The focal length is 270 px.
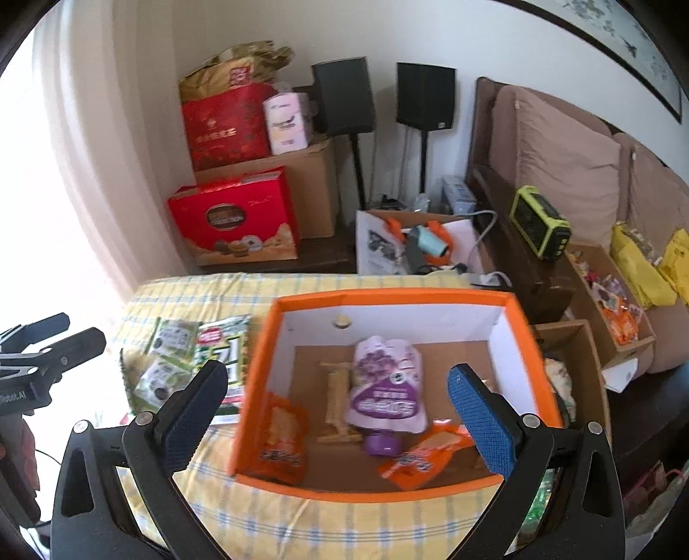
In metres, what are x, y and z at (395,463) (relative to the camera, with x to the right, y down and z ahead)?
(0.048, 0.147, 0.181)

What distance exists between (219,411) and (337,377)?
13.2 centimetres

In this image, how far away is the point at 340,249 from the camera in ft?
2.384

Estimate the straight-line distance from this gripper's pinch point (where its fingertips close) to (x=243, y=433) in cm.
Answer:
10.3

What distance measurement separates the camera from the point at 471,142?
31.08 inches

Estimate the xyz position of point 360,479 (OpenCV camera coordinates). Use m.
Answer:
(0.020, 0.170, 0.188)

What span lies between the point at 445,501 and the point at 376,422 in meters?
0.104

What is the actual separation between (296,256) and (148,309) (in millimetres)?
413

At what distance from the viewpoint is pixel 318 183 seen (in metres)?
0.646

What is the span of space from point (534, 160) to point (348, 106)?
56.0 centimetres

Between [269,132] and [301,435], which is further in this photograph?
[269,132]

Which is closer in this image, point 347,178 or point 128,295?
point 128,295

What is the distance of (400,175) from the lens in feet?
3.107

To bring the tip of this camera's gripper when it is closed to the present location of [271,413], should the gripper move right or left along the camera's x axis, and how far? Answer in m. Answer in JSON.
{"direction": "left", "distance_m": 0.056}

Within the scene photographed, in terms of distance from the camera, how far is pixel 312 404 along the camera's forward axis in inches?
9.74

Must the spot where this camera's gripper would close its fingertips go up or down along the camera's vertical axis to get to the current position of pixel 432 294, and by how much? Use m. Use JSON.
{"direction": "up", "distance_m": 0.028}

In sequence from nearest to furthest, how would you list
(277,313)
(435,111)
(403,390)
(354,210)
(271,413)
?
(271,413), (403,390), (277,313), (435,111), (354,210)

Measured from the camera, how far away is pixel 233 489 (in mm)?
183

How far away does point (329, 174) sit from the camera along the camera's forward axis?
2.267 feet

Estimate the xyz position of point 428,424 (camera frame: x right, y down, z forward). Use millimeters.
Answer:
(87, 132, 217)

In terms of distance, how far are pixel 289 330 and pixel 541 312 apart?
1.420 ft

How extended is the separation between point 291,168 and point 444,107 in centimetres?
51.3

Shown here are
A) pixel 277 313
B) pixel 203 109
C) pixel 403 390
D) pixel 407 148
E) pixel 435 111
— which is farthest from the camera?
pixel 407 148

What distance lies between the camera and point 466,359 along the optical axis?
0.866 feet

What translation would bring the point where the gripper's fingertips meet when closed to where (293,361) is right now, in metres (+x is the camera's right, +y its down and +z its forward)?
(-0.050, 0.046, 0.153)

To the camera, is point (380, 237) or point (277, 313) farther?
point (380, 237)

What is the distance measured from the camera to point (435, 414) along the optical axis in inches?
8.88
